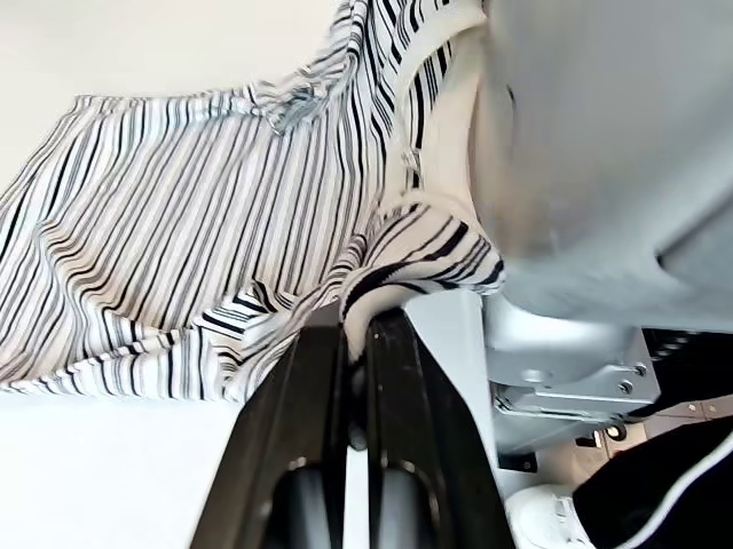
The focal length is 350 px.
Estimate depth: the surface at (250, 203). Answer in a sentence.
Along the camera's viewing axis, the surface at (250, 203) is 26.4 cm out.
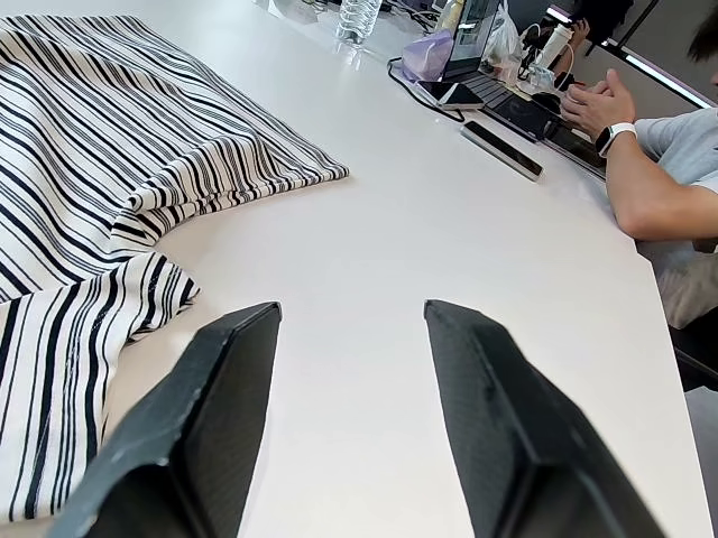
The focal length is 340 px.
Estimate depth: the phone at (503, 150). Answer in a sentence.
Along the camera's viewing axis, the phone at (503, 150) is 55.1 cm out.
